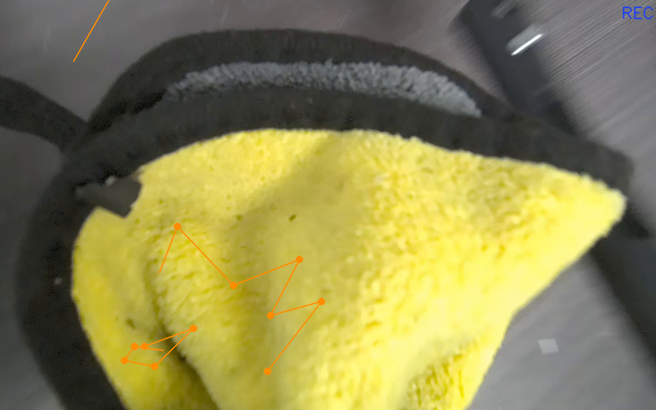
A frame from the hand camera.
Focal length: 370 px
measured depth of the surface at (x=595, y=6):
30.5 centimeters
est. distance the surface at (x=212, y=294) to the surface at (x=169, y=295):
1.0 centimeters
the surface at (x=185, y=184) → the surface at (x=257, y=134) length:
2.0 centimeters
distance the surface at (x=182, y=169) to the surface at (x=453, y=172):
5.9 centimeters
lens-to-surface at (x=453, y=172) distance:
7.3 centimeters
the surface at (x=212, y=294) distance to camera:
8.0 centimeters
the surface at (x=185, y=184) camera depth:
8.4 centimeters
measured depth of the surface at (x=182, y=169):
8.3 centimeters
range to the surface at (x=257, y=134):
8.3 centimeters
